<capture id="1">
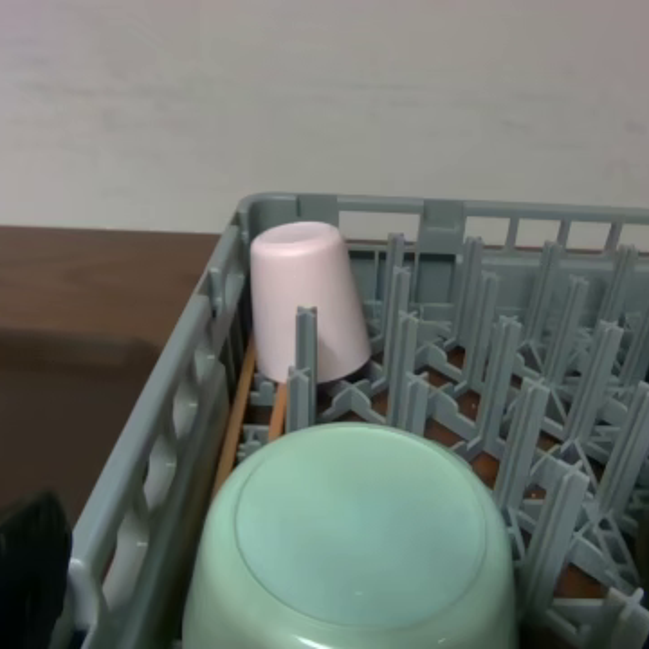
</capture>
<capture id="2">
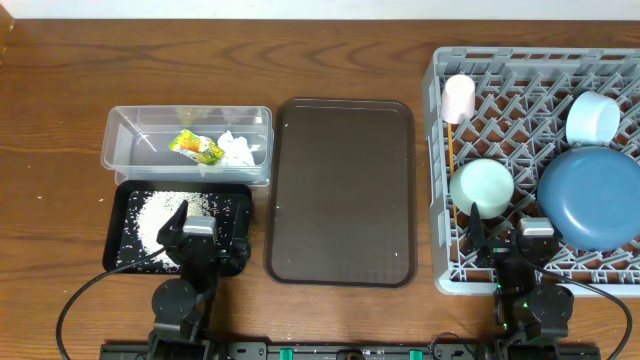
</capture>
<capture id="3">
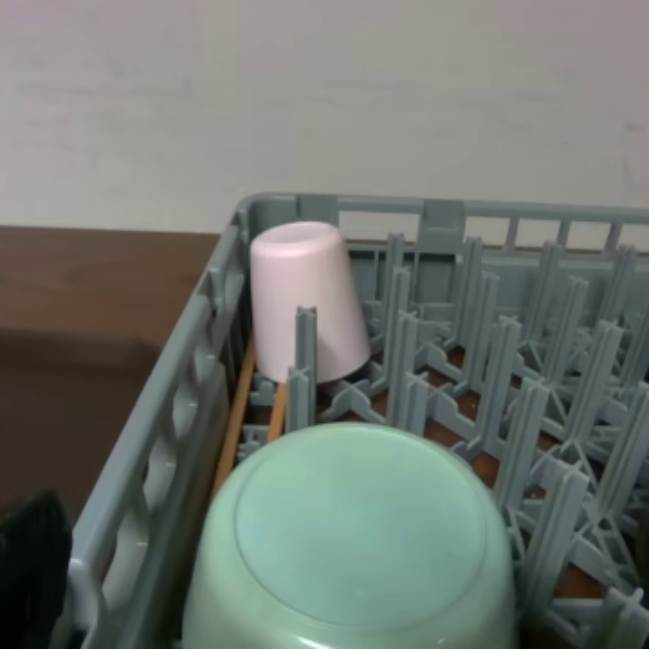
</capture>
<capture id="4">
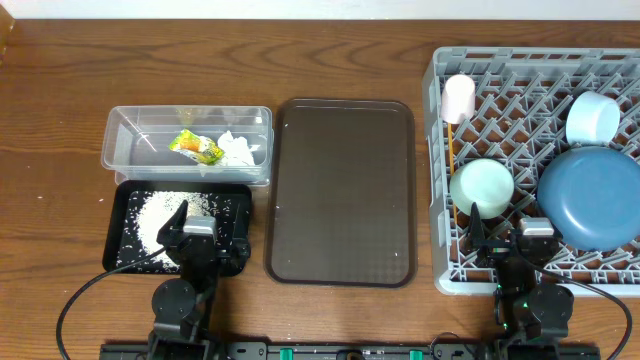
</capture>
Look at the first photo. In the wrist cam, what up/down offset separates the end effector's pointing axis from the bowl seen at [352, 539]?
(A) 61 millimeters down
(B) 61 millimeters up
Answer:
A
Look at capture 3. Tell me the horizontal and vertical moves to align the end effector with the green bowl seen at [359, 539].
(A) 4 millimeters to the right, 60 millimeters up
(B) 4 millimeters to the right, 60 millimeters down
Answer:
B
